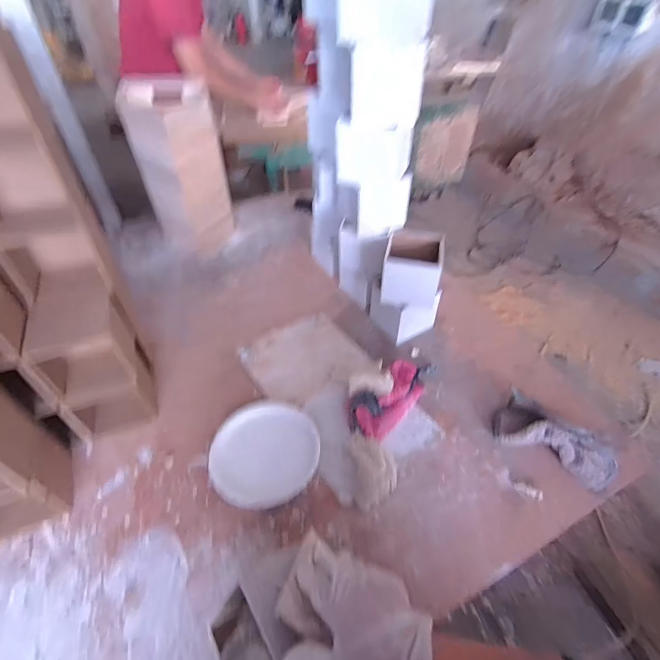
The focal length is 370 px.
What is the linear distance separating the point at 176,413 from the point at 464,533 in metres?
0.543

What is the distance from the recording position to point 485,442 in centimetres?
65.6

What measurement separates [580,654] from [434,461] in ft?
2.792

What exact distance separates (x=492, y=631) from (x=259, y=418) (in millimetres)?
971

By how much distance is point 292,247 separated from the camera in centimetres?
111.7

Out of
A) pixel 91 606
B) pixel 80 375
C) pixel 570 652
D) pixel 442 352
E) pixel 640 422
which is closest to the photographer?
pixel 91 606

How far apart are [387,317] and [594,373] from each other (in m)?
1.322

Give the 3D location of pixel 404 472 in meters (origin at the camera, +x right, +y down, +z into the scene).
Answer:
(0.130, 0.245, 0.625)

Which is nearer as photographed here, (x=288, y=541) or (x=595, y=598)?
(x=288, y=541)

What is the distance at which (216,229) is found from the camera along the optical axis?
106.4 cm

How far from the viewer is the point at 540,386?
0.774m

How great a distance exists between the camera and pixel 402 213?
0.772 m

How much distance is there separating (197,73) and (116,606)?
1691mm

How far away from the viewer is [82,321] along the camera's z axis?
600mm

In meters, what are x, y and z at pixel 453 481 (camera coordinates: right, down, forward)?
(0.212, 0.257, 0.617)

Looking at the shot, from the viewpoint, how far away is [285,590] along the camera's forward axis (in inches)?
15.35

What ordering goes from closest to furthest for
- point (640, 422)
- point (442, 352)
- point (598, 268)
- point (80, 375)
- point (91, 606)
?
point (91, 606), point (80, 375), point (442, 352), point (640, 422), point (598, 268)

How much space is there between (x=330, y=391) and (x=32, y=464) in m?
0.479

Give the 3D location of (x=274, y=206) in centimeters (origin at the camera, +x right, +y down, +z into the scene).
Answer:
(-18.6, -41.9, 126.3)

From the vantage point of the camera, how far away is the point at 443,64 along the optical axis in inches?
84.61

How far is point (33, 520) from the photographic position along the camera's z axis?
584 millimetres

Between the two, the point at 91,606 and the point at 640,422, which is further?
the point at 640,422
